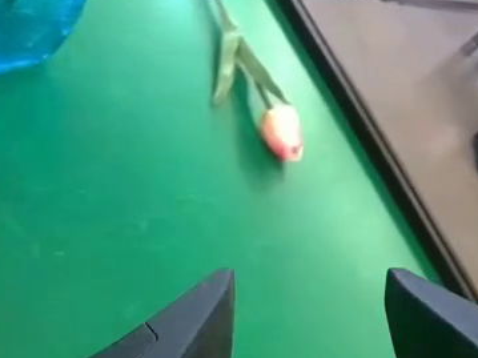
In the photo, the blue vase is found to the left of the gripper.
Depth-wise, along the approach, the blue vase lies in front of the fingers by 15.9 centimetres.
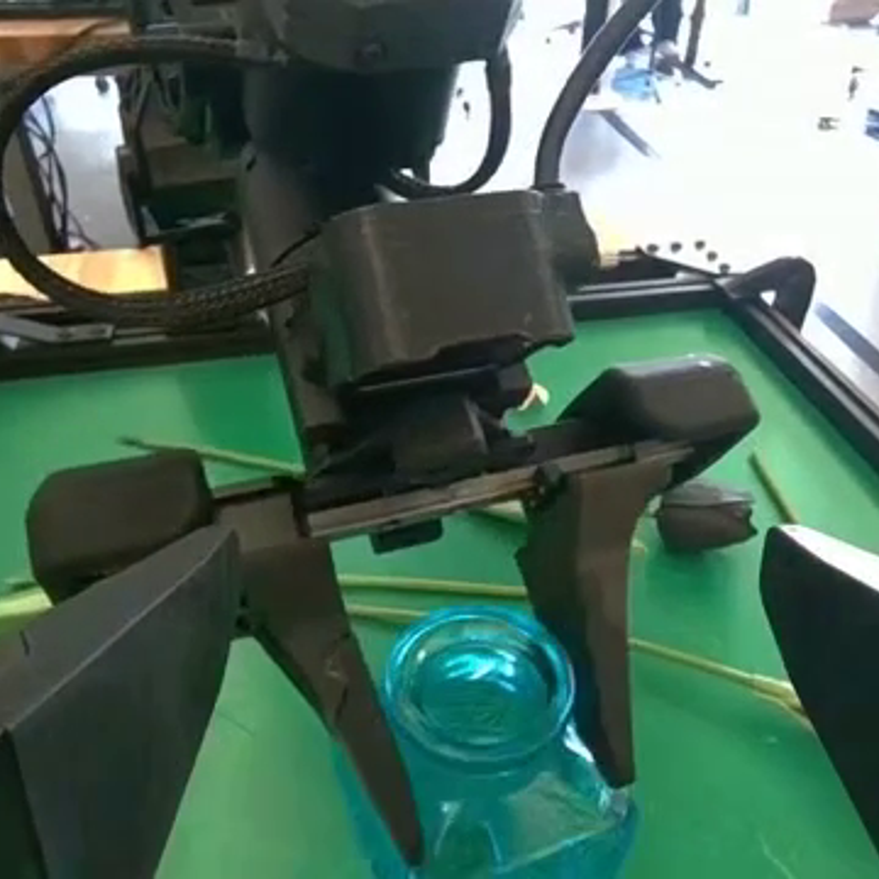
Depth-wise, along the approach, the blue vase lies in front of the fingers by 5.0 centimetres.
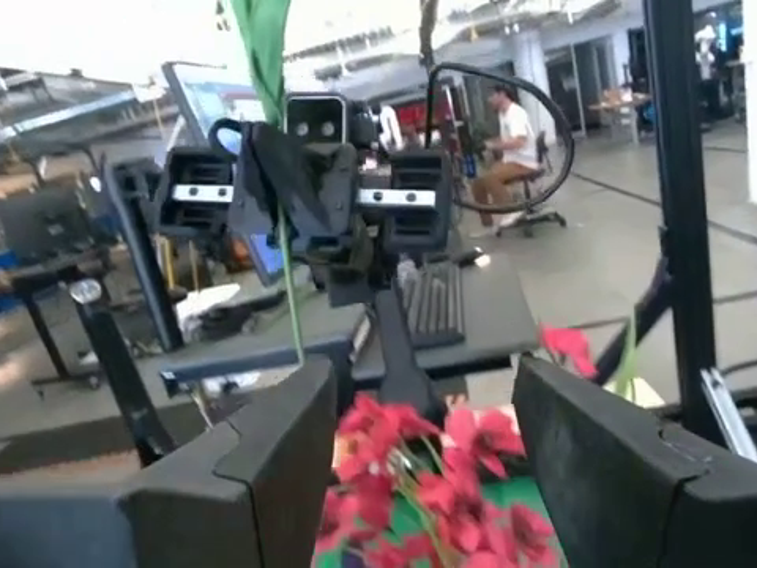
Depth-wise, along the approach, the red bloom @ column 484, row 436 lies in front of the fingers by 10.0 centimetres.
